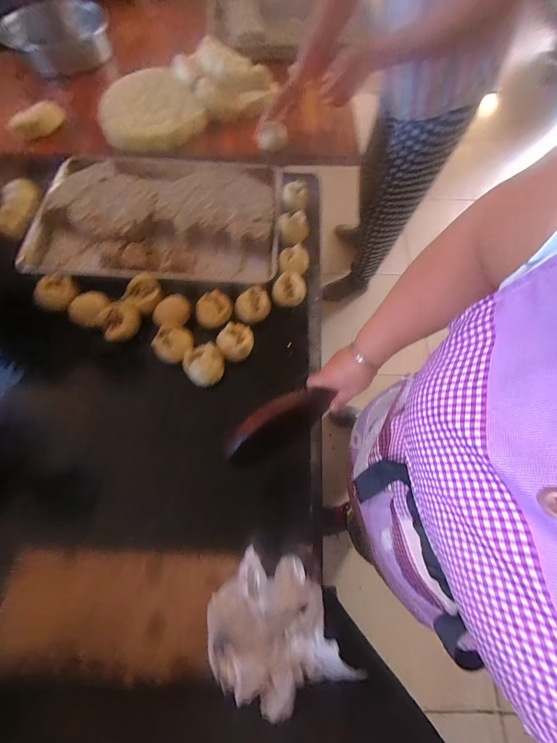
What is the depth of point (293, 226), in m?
0.749
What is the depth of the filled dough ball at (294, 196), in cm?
78.9
